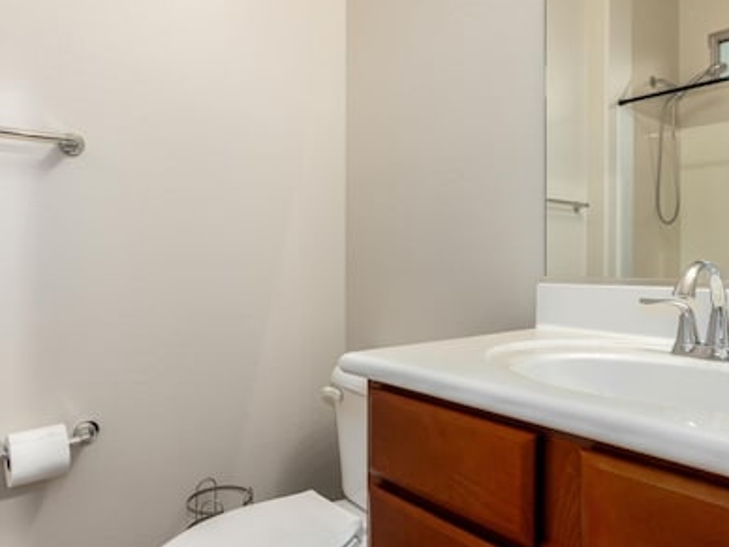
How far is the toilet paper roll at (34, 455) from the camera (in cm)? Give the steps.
Edges: (7, 455), (71, 455)
Actual size ~ 13.9 cm
Apparent size = 71 - 7 = 64 px
Focal length ~ 550 px
Depth = focal length * actual size / apparent size = 550 * 13.9 / 64 = 119.5 cm
